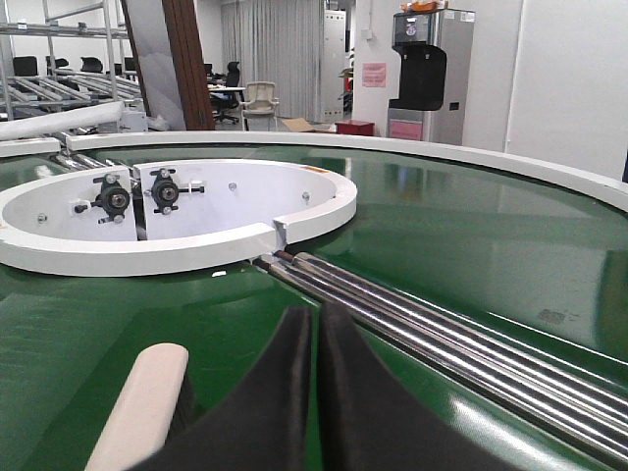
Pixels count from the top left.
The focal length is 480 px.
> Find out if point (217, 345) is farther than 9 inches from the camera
yes
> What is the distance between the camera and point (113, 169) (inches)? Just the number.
40.9
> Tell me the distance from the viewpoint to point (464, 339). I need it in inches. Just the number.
18.9
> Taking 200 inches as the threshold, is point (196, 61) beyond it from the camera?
no
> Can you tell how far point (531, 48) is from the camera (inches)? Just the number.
127.5
